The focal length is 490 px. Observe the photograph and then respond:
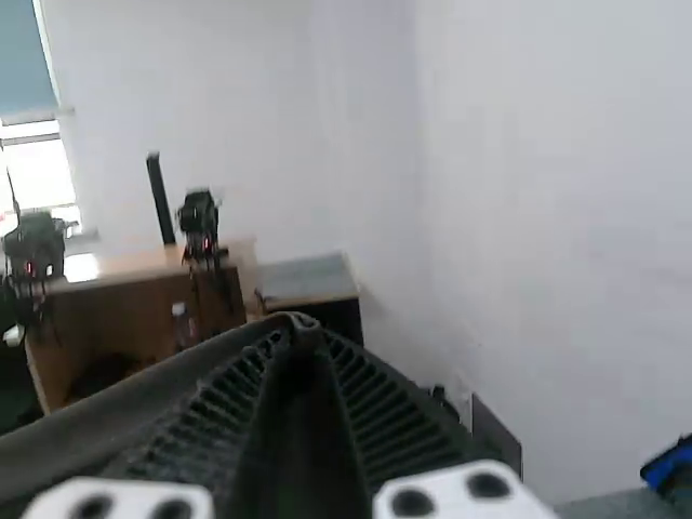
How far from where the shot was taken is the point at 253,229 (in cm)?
132.7

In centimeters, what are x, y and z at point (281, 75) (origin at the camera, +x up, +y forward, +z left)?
(44.7, 123.3, 14.5)

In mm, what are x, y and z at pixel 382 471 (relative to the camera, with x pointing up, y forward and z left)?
(-37, 83, -7)

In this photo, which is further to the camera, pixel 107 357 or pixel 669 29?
pixel 107 357

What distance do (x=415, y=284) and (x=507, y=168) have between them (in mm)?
486

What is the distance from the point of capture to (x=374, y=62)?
3.836 ft

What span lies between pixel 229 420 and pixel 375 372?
0.033 metres

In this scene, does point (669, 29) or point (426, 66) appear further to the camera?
point (426, 66)

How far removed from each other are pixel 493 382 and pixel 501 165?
1.515 feet

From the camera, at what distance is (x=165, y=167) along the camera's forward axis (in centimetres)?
127.1

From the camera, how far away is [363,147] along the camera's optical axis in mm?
1217

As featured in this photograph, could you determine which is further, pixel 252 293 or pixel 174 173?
pixel 174 173

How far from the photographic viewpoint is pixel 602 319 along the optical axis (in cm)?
70.0

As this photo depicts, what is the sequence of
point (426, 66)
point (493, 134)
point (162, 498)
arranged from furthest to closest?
point (426, 66) → point (493, 134) → point (162, 498)

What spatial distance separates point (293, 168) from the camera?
129.3 cm

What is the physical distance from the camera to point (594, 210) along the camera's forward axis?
0.679 metres

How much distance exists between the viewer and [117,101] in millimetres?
1222

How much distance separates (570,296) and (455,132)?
0.429 meters

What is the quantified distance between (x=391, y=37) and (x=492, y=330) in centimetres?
70.7

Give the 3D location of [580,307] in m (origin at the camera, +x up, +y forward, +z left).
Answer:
(-0.082, 0.743, -0.362)

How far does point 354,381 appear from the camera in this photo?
105mm

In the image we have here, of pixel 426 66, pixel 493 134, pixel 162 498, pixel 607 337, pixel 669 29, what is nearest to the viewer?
pixel 162 498

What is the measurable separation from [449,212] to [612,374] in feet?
1.672
